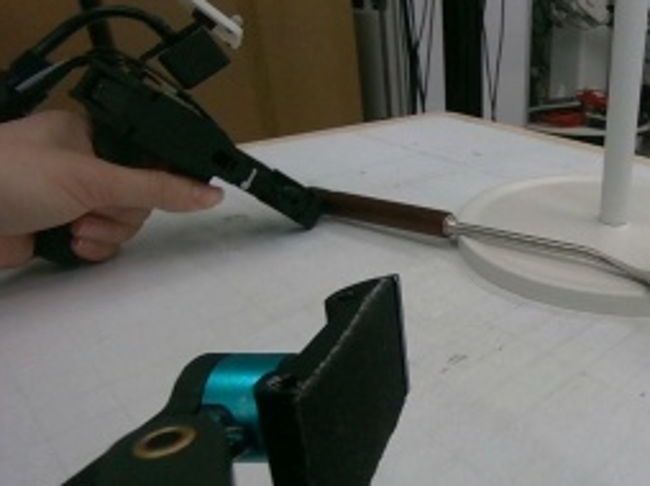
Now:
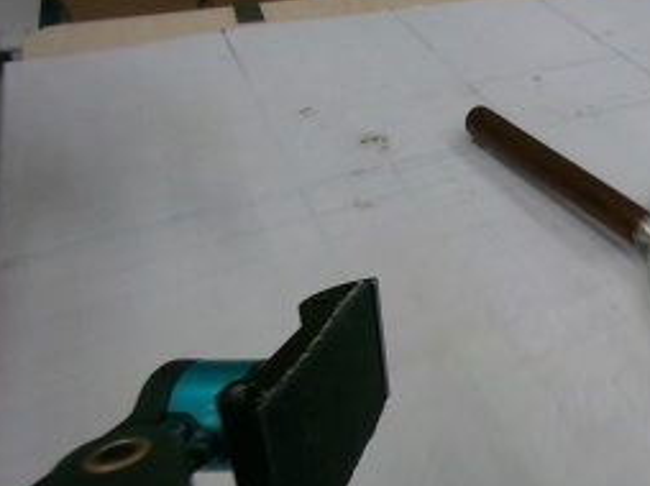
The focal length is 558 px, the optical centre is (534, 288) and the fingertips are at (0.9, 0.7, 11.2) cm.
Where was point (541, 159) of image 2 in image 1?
[365, 205]
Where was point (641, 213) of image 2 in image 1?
[444, 214]
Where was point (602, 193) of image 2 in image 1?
[413, 210]
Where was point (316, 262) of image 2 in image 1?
[214, 289]
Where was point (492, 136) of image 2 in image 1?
[329, 197]
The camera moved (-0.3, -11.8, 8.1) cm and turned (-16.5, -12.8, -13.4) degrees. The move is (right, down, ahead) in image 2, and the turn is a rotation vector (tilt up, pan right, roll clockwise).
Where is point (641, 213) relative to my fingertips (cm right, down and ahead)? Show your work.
In image 1: (444, 214)
Lens distortion: small
Corrected for the turn = (444, 214) rotated by (16.5, 12.8, 13.4) degrees = (608, 35)
Shift in y = 35 - 213 = -178 px
Pixels from centre = 35 - 288 = -253 px
Depth = (focal length · move down - pixels from centre · move ahead) / shift = (558 · (-11.8) - (-253) · 8.1) / (-178) = (-6584.4 - (-2049.3)) / (-178) = -4535.1 / (-178) = 25.5 cm
Right of the camera = (x - centre x) · depth / focal length = (641 - 534) · 25.5 / 558 = 4.9 cm
Down from the camera = (y - centre y) · depth / focal length = (213 - 288) · 25.5 / 558 = -3.4 cm
Offset = (right, down, depth) - fingertips = (4.9, -3.4, 25.5) - (0.9, 0.7, 11.2) = (4.0, -4.1, 14.3) cm
Between the fingers? no
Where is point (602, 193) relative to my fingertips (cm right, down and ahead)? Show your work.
In image 1: (413, 210)
Lens distortion: small
Corrected for the turn = (413, 210) rotated by (16.5, 12.8, 13.4) degrees = (577, 25)
Shift in y = 25 - 193 = -168 px
Pixels from centre = 25 - 288 = -263 px
Depth = (focal length · move down - pixels from centre · move ahead) / shift = (558 · (-11.8) - (-263) · 8.1) / (-168) = (-6584.4 - (-2130.3)) / (-168) = -4454.1 / (-168) = 26.5 cm
Right of the camera = (x - centre x) · depth / focal length = (602 - 534) · 26.5 / 558 = 3.2 cm
Down from the camera = (y - centre y) · depth / focal length = (193 - 288) · 26.5 / 558 = -4.5 cm
Offset = (right, down, depth) - fingertips = (3.2, -4.5, 26.5) - (0.9, 0.7, 11.2) = (2.3, -5.2, 15.3) cm
Between the fingers? no
